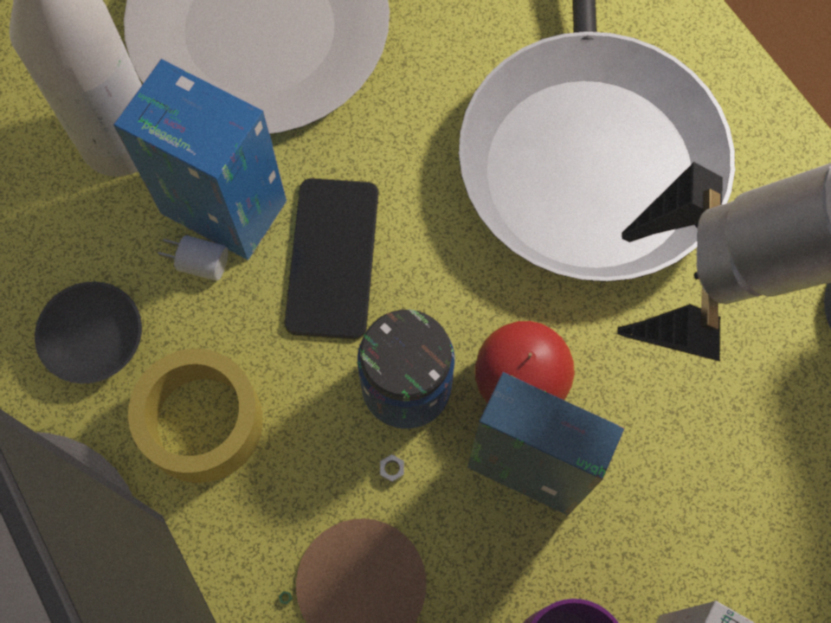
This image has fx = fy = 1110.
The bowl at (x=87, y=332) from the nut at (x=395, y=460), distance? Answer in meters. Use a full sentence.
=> The straight-line distance between the bowl at (x=87, y=332) and the nut at (x=395, y=460) is 0.289 metres.
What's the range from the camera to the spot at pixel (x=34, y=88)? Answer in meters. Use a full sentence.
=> The estimated depth of the spot at pixel (x=34, y=88) from the camera is 1.037 metres.
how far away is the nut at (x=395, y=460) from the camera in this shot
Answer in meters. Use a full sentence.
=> The nut at (x=395, y=460) has a depth from the camera of 0.917 metres.
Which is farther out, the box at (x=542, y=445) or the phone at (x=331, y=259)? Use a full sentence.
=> Of the pair the box at (x=542, y=445) and the phone at (x=331, y=259), the one farther out is the phone.
